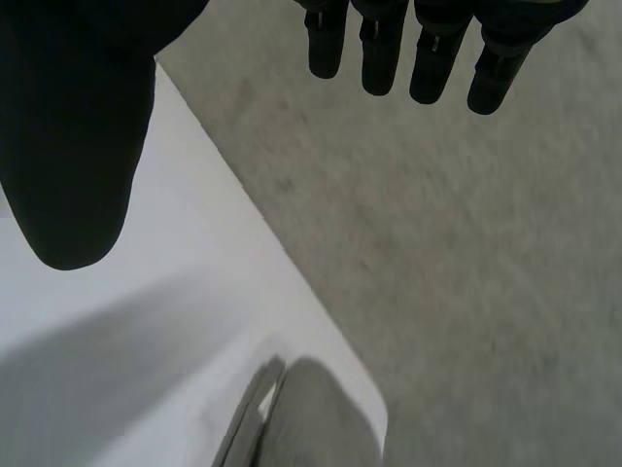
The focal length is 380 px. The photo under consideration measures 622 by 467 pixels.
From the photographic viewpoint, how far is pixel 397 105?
62.5cm

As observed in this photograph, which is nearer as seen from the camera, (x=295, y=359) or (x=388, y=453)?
(x=295, y=359)

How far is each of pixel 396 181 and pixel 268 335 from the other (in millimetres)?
329

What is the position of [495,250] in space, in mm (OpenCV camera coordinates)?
(302, 32, 614)

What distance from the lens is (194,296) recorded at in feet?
1.389

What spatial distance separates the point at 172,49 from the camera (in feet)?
2.373

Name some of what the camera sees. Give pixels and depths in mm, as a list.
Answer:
- folded grey cloth [312,418]: 374 mm

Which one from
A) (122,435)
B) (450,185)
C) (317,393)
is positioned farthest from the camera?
(450,185)

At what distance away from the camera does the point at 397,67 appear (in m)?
0.615

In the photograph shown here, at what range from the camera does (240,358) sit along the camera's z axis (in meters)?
0.425

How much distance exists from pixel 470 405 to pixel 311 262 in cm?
37.3

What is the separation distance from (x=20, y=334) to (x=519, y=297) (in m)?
0.644

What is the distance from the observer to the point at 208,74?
0.711 meters

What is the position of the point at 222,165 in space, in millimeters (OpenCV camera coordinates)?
(-155, -117, 696)

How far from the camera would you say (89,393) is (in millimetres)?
270

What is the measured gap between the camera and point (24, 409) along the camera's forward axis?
23.3 centimetres

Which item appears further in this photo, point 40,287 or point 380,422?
point 380,422

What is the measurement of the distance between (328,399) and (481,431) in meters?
0.408
